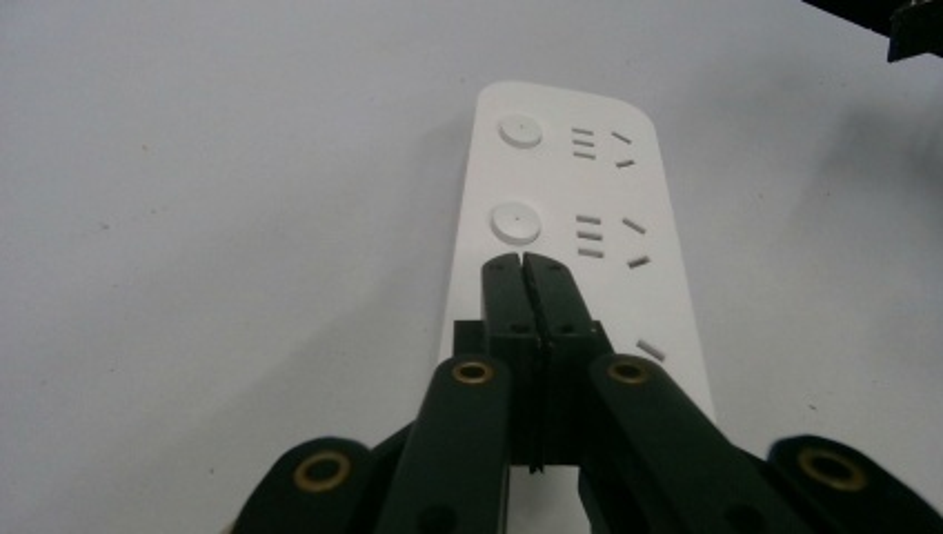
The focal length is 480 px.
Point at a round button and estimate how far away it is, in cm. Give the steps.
Pixel: (514, 221)
Endpoints: (492, 223), (539, 223)
Size in the image = 539 - 492 = 47 px
Actual size ~ 1.4 cm
Depth = focal length * actual size / size in the image = 480 * 1.4 / 47 = 14.3 cm
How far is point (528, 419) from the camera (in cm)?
7.7
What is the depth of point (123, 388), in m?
0.129
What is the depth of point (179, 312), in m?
0.143
